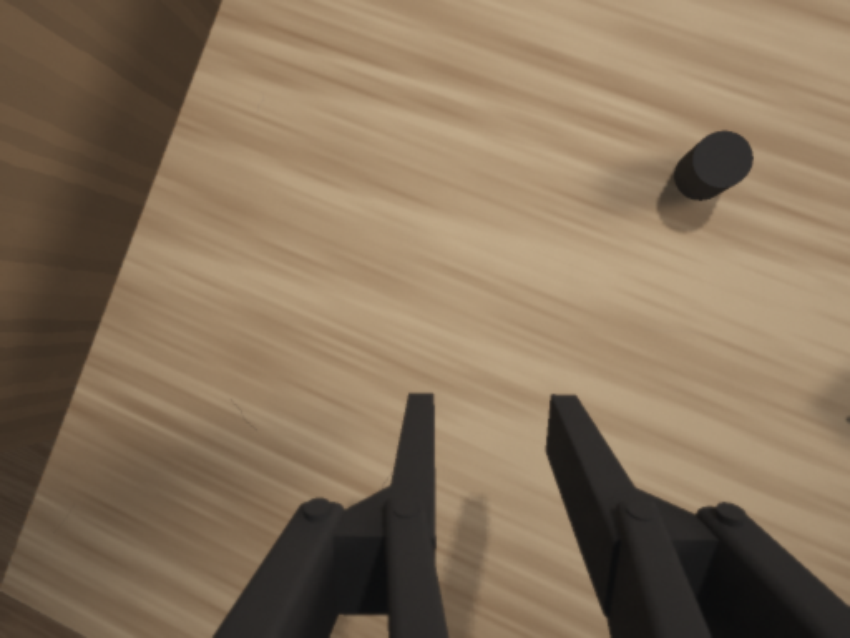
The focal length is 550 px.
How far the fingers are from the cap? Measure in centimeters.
About 10.9 centimeters.
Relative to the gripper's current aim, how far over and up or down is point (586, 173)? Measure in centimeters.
4.0 centimeters to the right and 5.5 centimeters up.
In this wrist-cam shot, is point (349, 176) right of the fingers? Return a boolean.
false
